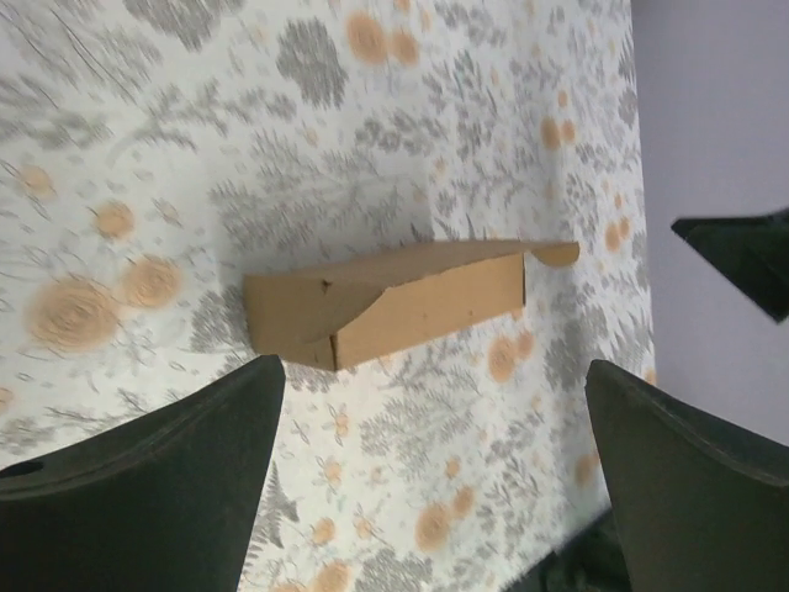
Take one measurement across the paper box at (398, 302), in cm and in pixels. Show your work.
Actual size ≈ 19.8 cm
Edges: (249, 330), (522, 279)
Size in pixels = √((522 - 249)² + (330 - 279)²) = 278 px
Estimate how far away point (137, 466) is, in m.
0.078
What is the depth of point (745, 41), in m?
0.724
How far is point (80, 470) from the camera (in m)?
0.072
